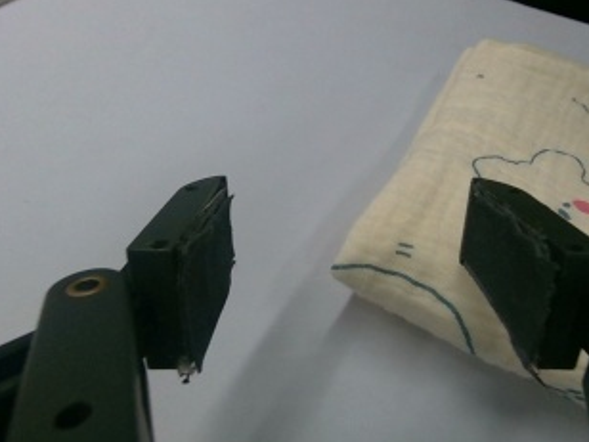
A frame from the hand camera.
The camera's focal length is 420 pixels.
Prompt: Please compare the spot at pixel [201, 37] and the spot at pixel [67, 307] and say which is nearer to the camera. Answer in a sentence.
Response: In this photo, of the spot at pixel [201, 37] and the spot at pixel [67, 307], the one closer to the camera is the spot at pixel [67, 307].

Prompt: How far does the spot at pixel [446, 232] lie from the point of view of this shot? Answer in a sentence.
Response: From where the picture was taken, the spot at pixel [446, 232] is about 4.7 inches away.

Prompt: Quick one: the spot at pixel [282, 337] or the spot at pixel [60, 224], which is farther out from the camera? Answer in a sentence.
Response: Comparing how far the spot at pixel [60, 224] and the spot at pixel [282, 337] are from the camera, the farther is the spot at pixel [60, 224].

